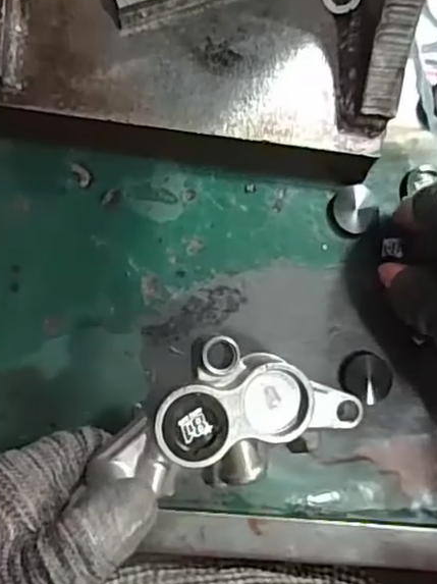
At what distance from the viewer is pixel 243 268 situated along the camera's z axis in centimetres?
31.7

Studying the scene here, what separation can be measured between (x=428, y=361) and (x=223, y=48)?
18.4 centimetres

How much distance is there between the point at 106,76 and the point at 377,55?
0.123m

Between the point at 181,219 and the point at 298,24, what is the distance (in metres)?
0.107

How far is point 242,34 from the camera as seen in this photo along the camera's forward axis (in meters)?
0.296

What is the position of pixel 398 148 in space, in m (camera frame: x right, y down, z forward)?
(0.093, -0.075, 0.337)

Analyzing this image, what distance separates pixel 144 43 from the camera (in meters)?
0.287

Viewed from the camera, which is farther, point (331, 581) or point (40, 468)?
point (331, 581)

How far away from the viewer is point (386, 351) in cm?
32.5

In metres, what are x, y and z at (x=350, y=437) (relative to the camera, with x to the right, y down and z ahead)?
(0.066, 0.072, 0.324)

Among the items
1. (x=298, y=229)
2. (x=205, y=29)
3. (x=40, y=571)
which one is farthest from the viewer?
(x=298, y=229)

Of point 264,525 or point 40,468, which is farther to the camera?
point 264,525

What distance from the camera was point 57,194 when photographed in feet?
0.986

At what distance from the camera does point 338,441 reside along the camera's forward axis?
0.323m

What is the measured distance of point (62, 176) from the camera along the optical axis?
0.301 m

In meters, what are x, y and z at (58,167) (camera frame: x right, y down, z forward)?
(-0.077, -0.060, 0.300)

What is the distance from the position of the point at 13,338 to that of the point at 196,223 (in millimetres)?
104

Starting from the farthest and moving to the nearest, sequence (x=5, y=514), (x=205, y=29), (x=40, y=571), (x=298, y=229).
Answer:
(x=298, y=229) → (x=205, y=29) → (x=5, y=514) → (x=40, y=571)

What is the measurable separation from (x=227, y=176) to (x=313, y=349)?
0.316 feet

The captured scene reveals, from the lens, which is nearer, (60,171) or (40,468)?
(40,468)

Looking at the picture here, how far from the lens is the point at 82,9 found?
28.1 centimetres

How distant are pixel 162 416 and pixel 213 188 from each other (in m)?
0.126

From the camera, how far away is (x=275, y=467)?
31.4 centimetres
